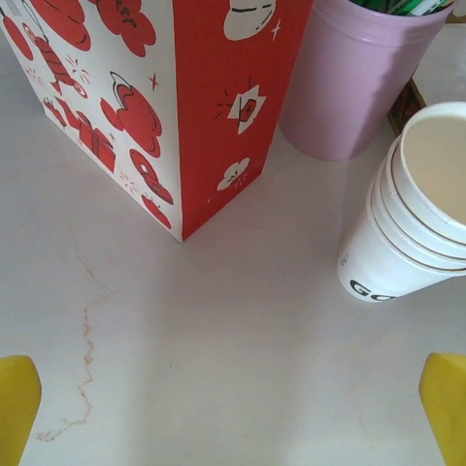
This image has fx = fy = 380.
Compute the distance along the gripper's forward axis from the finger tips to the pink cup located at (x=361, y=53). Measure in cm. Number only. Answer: 24.3
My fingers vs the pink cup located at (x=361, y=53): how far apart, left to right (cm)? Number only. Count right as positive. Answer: 10.0
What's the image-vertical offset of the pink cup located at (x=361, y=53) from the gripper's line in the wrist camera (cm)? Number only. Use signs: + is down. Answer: -7.0
